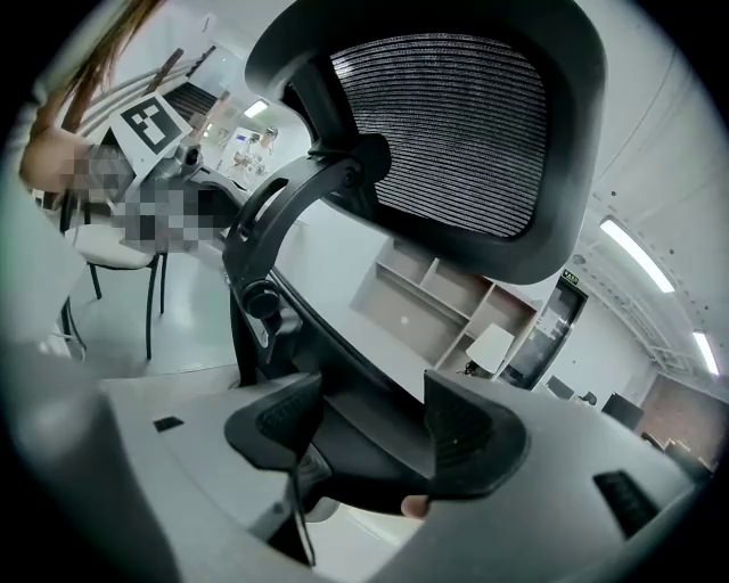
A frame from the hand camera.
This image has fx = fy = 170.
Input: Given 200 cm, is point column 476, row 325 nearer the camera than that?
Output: Yes
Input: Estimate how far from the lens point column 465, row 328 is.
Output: Roughly 77.4 cm
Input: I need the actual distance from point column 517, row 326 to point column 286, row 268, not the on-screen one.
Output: Roughly 166.4 cm
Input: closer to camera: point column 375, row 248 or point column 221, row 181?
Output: Point column 221, row 181
